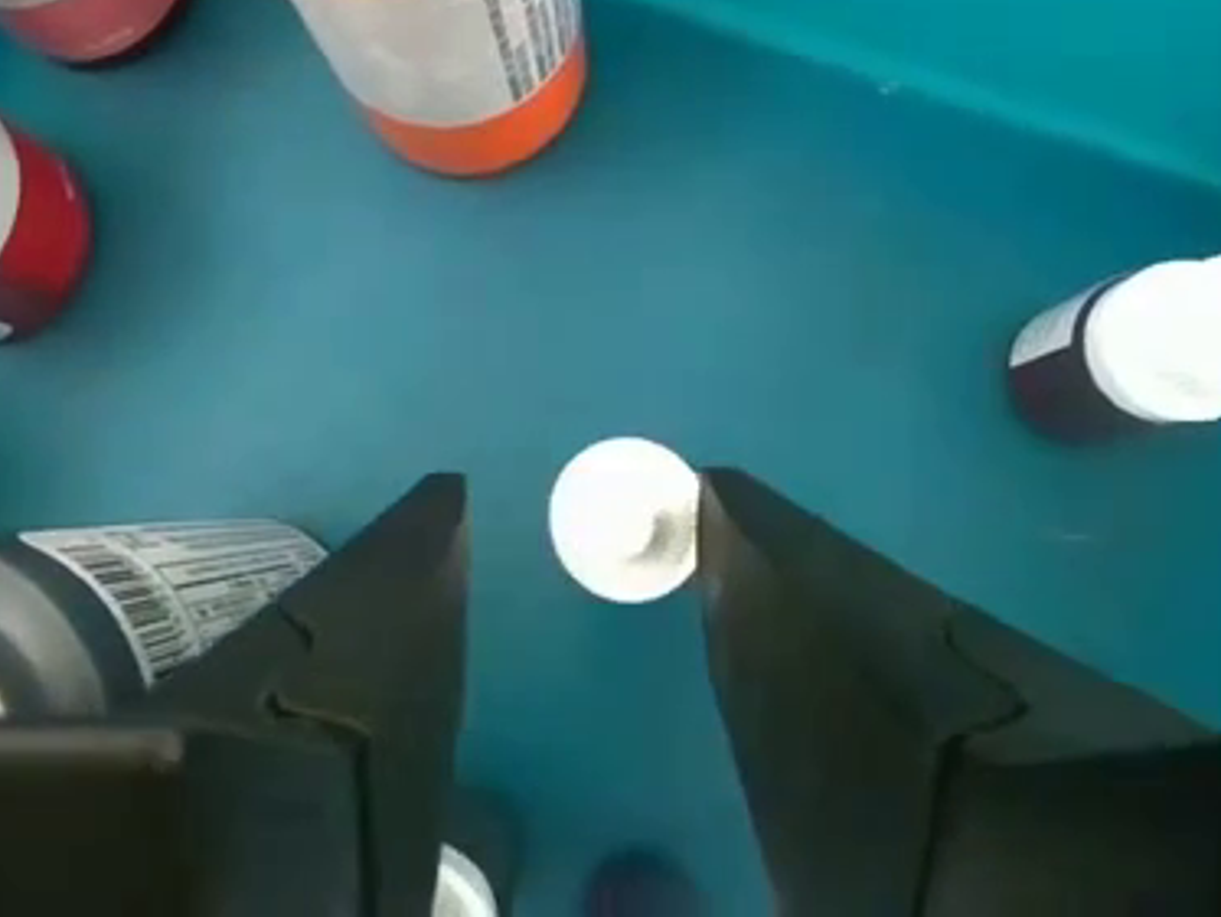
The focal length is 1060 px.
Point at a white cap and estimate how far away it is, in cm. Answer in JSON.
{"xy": [1157, 354], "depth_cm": 11.8}
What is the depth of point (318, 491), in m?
0.162
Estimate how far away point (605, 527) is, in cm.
11.5
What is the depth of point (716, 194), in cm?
16.3
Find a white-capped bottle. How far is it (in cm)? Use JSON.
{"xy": [621, 527], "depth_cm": 11.4}
